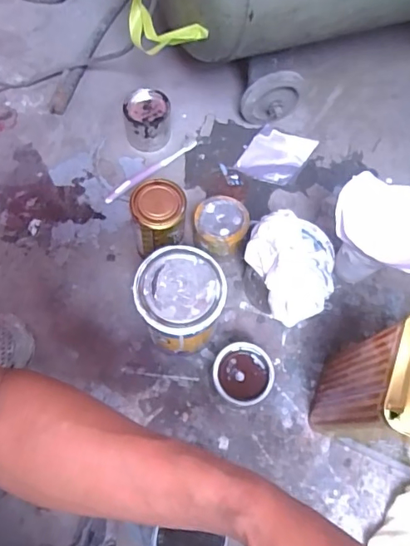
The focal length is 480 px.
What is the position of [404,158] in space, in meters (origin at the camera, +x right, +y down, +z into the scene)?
(0.334, -0.196, 0.814)

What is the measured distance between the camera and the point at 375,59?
87.3 cm

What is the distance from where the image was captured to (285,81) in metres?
0.730

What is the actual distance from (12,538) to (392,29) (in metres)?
1.013

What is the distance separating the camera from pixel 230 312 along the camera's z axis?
69.9cm

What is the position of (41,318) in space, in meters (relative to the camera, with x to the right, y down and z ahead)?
(-0.233, 0.063, 0.674)

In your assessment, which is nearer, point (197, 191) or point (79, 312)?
point (79, 312)

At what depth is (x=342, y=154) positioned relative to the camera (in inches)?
31.71

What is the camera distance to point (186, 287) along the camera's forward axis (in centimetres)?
56.4

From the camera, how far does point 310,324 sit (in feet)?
2.285

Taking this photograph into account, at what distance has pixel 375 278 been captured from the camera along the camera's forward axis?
72.6 cm

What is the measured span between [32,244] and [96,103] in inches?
11.49

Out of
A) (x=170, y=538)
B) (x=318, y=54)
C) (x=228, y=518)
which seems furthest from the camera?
(x=318, y=54)

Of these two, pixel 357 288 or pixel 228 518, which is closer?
pixel 228 518

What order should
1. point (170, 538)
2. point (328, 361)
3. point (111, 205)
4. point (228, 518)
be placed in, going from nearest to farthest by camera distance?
point (228, 518), point (170, 538), point (328, 361), point (111, 205)

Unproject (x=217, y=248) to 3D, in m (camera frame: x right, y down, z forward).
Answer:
(0.017, -0.036, 0.673)

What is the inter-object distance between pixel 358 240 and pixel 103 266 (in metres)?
0.364

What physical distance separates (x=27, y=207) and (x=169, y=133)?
266 mm

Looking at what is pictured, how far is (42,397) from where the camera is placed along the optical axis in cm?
35.1

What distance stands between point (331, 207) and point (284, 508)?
1.796ft

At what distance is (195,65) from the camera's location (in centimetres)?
86.4

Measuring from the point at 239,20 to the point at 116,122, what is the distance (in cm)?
33.3

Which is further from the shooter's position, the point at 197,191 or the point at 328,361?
the point at 197,191
